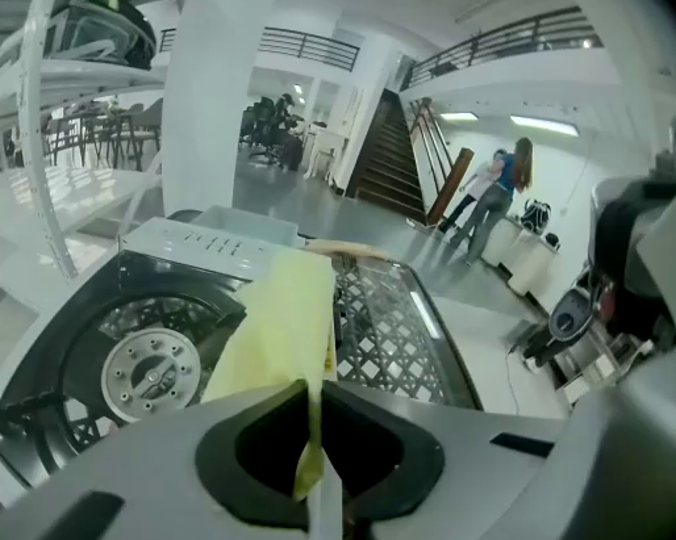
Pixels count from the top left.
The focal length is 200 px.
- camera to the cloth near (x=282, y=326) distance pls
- 11 cm
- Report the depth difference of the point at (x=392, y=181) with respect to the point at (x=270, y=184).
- 56 cm
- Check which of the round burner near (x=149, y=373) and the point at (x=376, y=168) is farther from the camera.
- the point at (x=376, y=168)
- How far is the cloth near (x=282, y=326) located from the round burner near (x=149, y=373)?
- 10 cm
